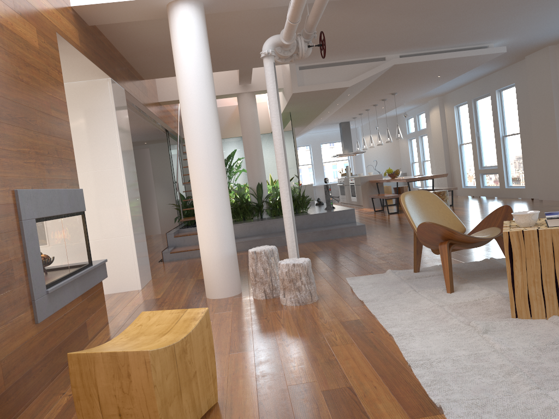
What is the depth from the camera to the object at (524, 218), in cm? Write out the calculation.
Edge pixels: (511, 214), (539, 211)
Physical size parallel to the image plane ≈ 16.6 cm
Apparent size = √((539 - 511)² + (214 - 211)²) = 28 px
Focal length ≈ 480 px
Depth = focal length · physical size / apparent size = 480 · 16.6 / 28 = 284.6 cm
